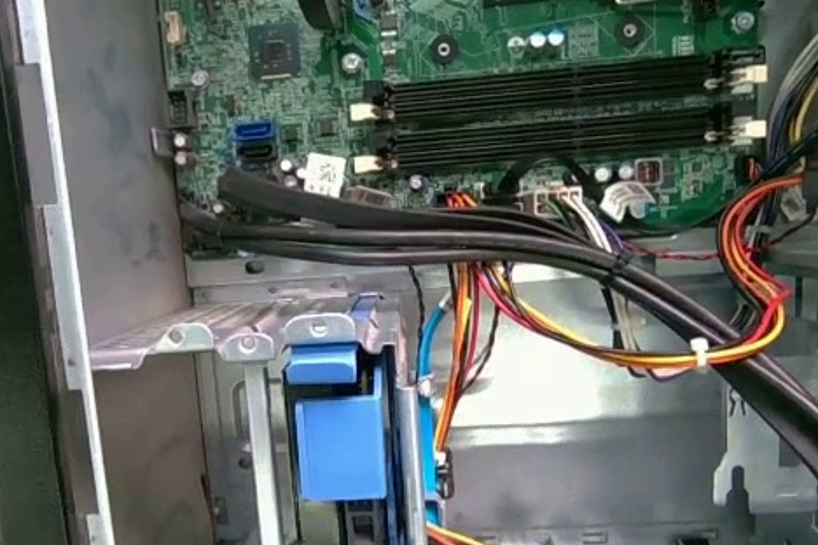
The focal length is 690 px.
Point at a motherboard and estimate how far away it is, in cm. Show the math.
Pixel: (387, 55)
Edge pixels: (166, 66), (762, 66)
Size in the image = 762 - 166 = 596 px
Real size: about 23.9 cm
Distance from the camera = focal length * real size / size in the image = 690 * 23.9 / 596 = 27.7 cm
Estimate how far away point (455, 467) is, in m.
0.331
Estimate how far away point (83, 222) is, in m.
0.224
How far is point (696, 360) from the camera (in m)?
0.212
